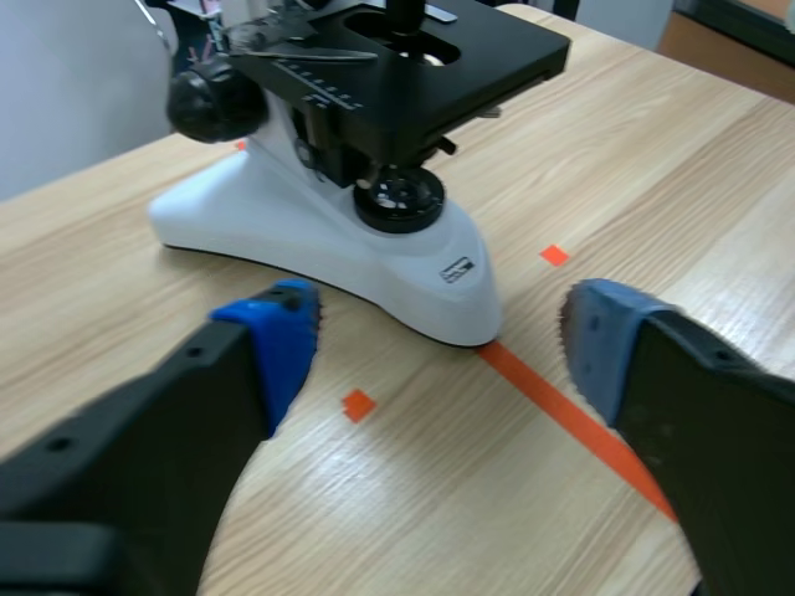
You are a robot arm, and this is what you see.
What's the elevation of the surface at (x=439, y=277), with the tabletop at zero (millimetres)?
About 56 mm.

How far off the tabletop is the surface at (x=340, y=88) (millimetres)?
About 184 mm.

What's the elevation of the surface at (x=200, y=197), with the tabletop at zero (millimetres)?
About 52 mm.

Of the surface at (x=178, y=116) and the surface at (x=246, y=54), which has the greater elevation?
The surface at (x=246, y=54).

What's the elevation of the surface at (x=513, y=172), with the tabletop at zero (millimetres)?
About 0 mm.

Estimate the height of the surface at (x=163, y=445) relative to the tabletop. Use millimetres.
About 220 mm.

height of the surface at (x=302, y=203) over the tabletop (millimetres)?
About 63 mm.

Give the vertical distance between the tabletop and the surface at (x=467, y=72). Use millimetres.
About 183 mm.

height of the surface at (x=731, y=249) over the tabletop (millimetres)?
About 0 mm.

